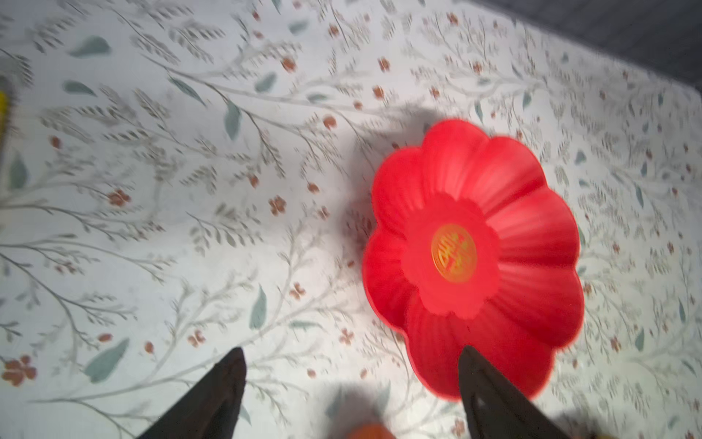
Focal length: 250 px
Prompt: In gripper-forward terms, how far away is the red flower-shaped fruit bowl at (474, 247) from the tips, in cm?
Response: 18 cm

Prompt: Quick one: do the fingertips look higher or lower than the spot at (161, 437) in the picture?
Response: higher

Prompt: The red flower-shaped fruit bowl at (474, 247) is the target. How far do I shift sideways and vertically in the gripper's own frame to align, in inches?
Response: 6 in to the right and 3 in down

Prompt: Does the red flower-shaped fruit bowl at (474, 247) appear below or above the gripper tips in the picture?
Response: above

